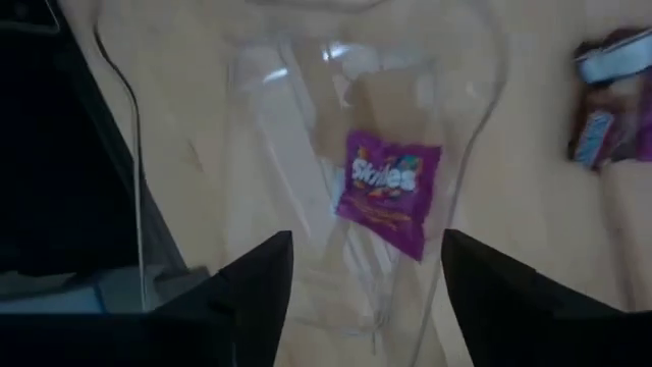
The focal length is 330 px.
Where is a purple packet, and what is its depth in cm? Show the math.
Location: (385, 199)
Edges: (343, 187), (430, 203)
Span in the image = sqrt((430 - 343)**2 + (203 - 187)**2) = 88 px
Actual span ~ 6.2 cm
Distance from the camera = focal length * actual span / span in the image = 330 * 6.2 / 88 = 23.2 cm
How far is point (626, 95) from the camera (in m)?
0.183
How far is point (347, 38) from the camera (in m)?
0.219
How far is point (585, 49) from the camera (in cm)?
19.5
